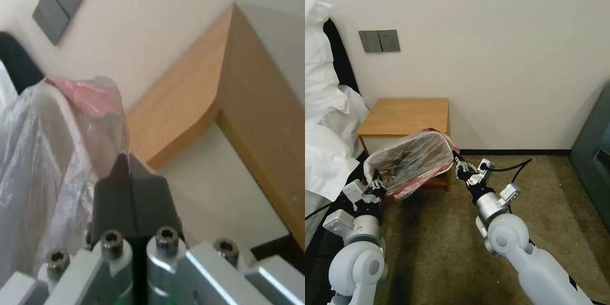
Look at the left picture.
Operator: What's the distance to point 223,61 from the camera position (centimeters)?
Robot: The distance between the lens and point 223,61 is 38.8cm.
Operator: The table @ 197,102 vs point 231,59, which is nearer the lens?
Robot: Of the table @ 197,102 and point 231,59, nearest the camera position is the table @ 197,102.
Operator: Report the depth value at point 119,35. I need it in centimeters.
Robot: The distance from the camera to point 119,35 is 67.9cm.
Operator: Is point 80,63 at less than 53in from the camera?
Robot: Yes.
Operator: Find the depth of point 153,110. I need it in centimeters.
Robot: From where the picture was taken, point 153,110 is about 52.3cm away.
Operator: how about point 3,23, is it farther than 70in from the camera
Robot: No.
